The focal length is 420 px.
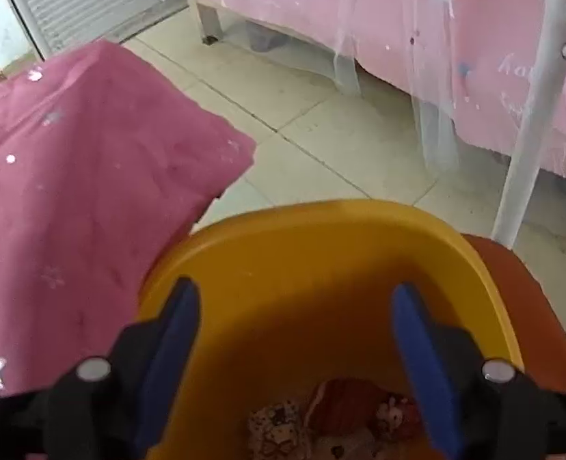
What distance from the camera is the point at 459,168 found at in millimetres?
952

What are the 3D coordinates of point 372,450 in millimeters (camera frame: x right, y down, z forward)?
(79, 204, 342)

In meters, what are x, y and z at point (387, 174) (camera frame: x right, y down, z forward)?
(0.282, -0.147, 1.103)

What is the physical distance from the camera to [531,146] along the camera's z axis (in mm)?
357

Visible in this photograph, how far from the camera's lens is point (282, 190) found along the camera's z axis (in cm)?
115.2

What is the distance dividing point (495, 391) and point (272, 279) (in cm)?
24.0

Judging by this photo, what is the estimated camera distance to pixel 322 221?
0.868ft

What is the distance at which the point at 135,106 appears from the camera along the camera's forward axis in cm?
23.9

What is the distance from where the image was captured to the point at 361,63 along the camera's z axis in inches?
40.02

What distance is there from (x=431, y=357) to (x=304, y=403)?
33.5 cm

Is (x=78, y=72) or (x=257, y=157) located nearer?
(x=78, y=72)

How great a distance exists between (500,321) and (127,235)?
195mm

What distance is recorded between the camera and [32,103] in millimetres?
205

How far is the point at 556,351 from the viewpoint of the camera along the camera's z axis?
35.5cm

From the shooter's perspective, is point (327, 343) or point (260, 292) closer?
point (260, 292)

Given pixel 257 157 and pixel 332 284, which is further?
pixel 257 157

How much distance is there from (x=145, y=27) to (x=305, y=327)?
2.194 metres

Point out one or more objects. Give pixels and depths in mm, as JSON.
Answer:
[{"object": "pale crumpled wad", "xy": [357, 456], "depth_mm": 340}, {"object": "yellow plastic basin", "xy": [330, 238], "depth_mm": 274}, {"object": "small patterned pouch", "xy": [279, 436], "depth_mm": 364}]
